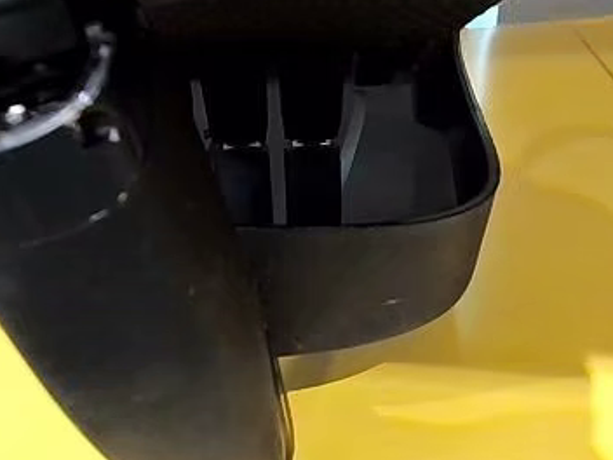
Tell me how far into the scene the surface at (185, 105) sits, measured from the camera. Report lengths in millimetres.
Roughly 61 millimetres.

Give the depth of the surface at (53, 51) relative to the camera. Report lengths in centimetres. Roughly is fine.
It's roughly 5 centimetres from the lens.

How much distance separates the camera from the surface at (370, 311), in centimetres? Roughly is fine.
That's 9 centimetres.

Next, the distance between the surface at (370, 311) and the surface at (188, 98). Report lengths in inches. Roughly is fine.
About 2 inches.

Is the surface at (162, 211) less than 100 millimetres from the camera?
yes

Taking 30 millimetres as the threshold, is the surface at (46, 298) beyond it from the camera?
yes

